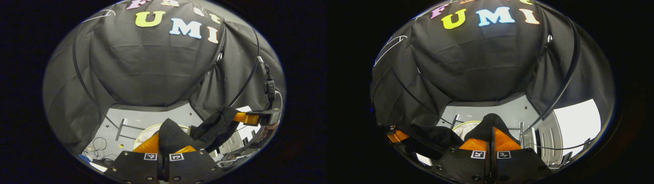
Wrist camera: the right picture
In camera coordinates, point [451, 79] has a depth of 90.2 cm.
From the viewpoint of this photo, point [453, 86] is 98.4 cm away.
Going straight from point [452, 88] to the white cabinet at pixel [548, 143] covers 117.9 cm.
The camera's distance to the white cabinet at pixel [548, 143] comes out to 30.3 cm.
